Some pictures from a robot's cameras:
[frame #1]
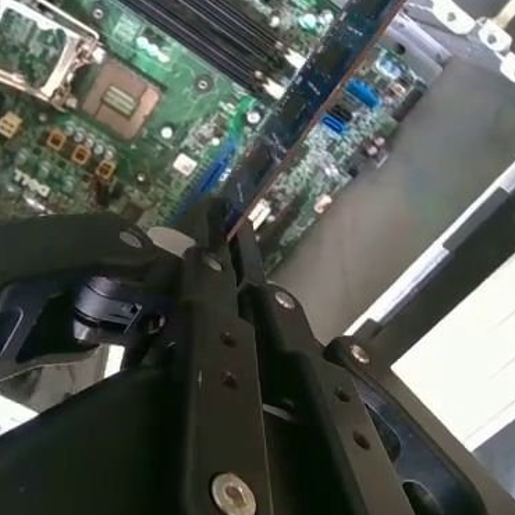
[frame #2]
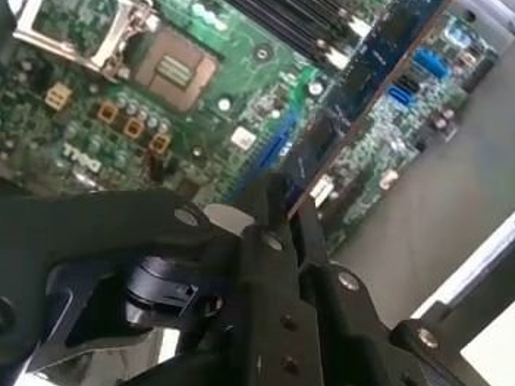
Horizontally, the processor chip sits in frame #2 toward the left.
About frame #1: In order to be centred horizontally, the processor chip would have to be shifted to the right.
